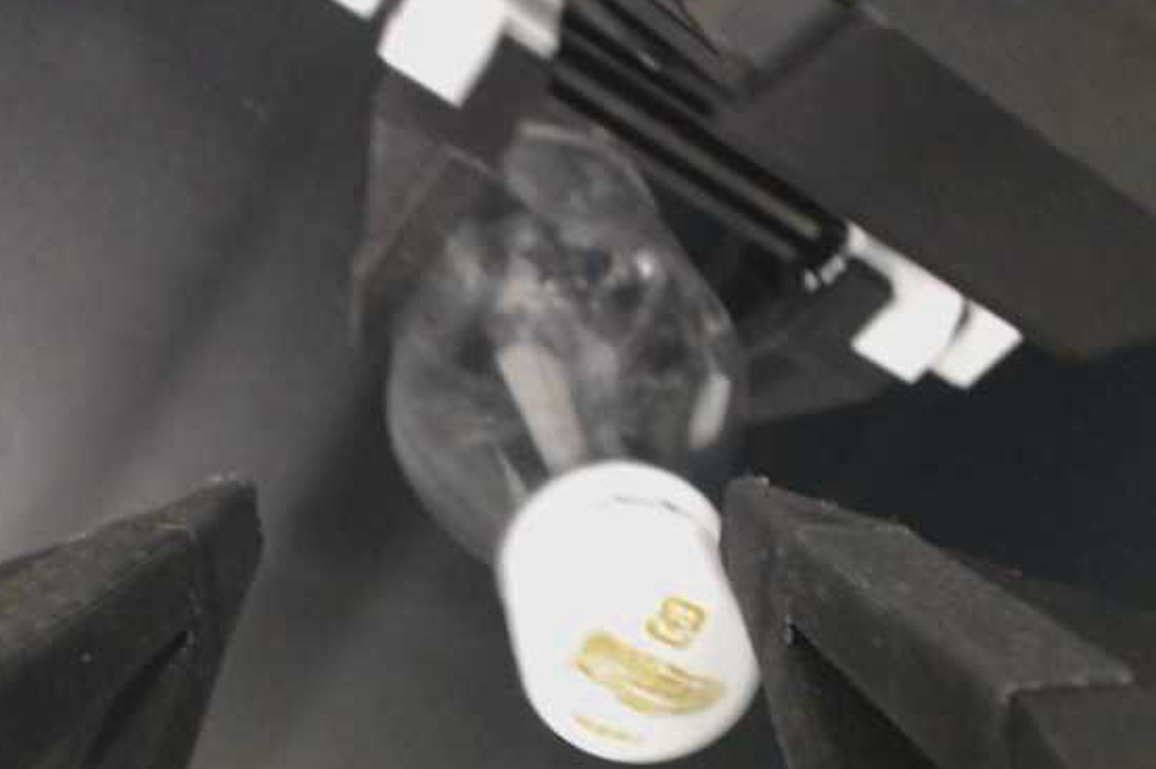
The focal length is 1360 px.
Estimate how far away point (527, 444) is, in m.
0.22
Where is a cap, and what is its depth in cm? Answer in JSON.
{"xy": [628, 634], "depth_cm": 17.0}
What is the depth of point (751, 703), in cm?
41.2
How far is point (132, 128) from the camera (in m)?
0.33
